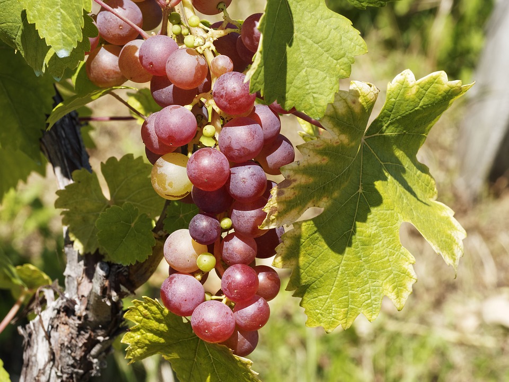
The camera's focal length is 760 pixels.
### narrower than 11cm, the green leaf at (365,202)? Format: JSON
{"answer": true}

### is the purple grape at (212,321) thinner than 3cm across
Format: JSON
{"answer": true}

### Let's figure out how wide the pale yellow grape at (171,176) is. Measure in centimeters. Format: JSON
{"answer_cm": 1.8}

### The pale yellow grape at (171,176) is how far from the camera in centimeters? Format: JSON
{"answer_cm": 28.9}

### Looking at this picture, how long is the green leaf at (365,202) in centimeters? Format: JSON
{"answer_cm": 11.1}

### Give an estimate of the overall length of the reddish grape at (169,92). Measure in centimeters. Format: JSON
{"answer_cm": 1.7}

